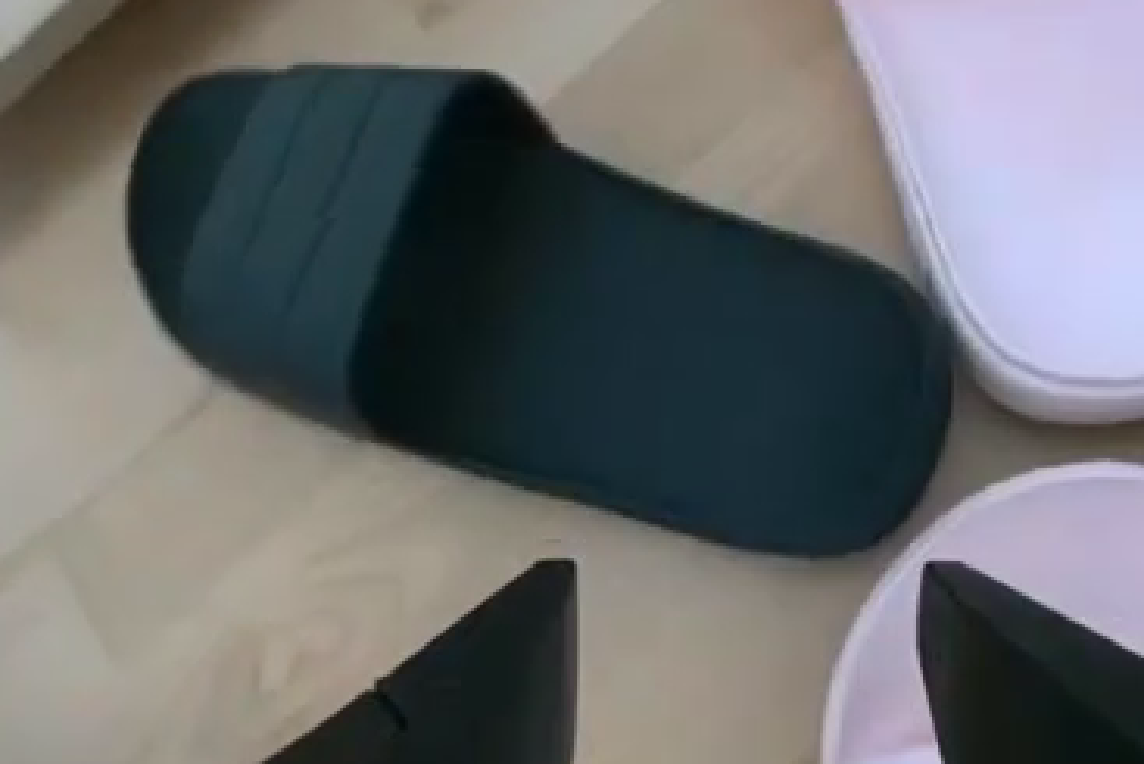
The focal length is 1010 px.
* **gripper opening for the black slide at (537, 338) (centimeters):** 8.8
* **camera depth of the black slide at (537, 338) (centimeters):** 26.3
